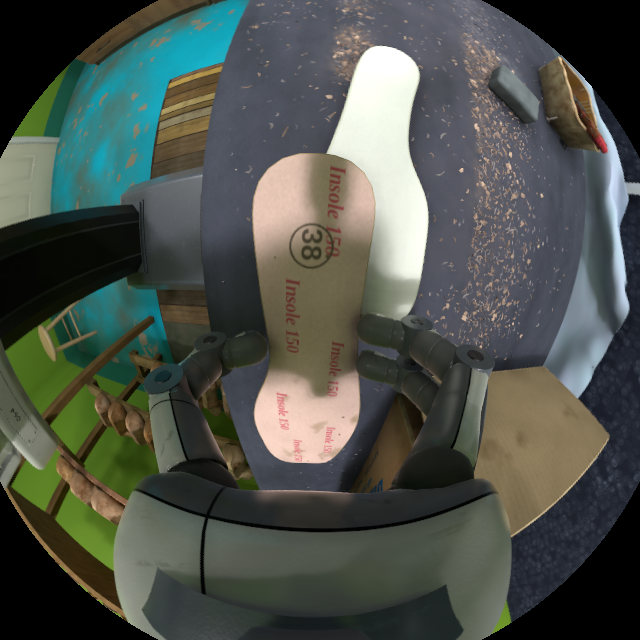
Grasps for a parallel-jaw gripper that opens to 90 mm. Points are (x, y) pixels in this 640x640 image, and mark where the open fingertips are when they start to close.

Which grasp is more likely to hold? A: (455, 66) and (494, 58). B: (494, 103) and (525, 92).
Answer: B

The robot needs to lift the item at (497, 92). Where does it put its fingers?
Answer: [[479, 65], [535, 129]]

